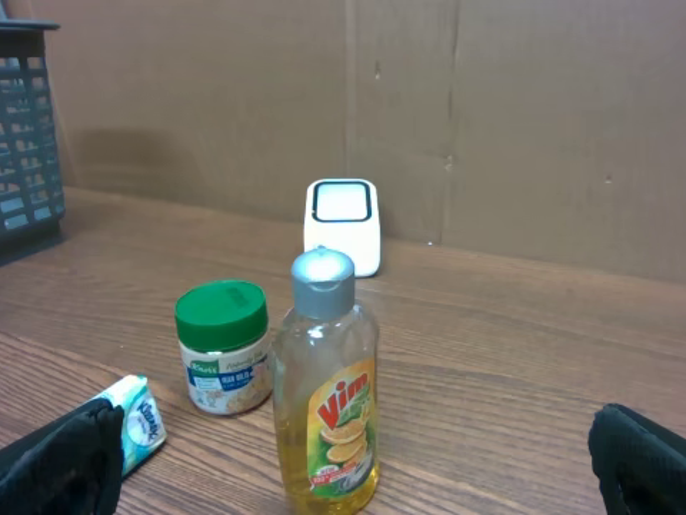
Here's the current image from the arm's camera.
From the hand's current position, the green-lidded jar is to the left.
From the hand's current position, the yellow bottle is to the left.
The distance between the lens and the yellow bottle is 231 mm.
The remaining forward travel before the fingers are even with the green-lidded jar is 195 mm.
